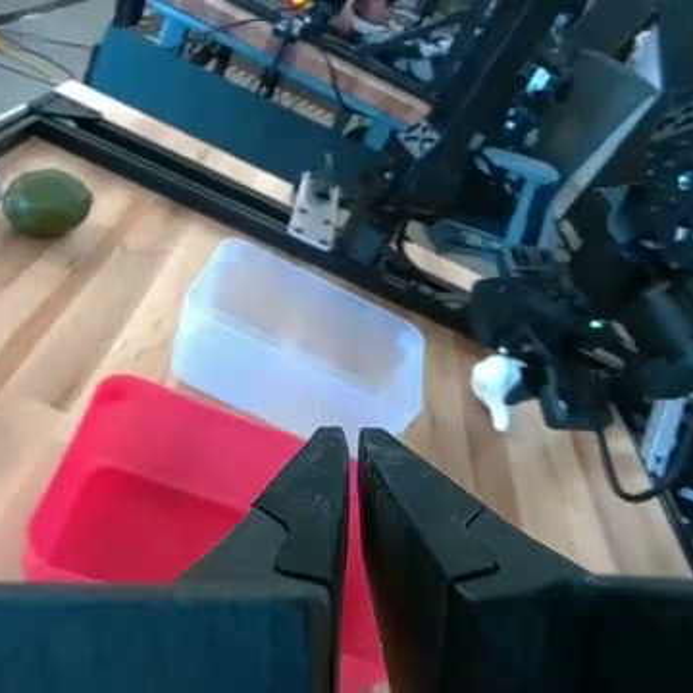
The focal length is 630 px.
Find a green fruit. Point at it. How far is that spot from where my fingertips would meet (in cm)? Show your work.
Where the fingertips would meet: at (358, 461), depth ~ 11.0 cm
Green fruit: at (47, 203), depth ~ 50.0 cm
Forward = object depth - fingertip depth = 50.0 - 11.0 = 39.0 cm
Right of the fingertips ~ -21.4 cm
Down from the fingertips ~ -13.9 cm
Distance = sqrt(forward**2 + right**2 + down**2) = sqrt(39.0**2 + (-21.4)**2 + (-13.9)**2) = 46.6 cm
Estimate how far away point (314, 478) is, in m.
0.08
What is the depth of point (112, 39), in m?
1.53
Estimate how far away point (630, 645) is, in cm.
3.6
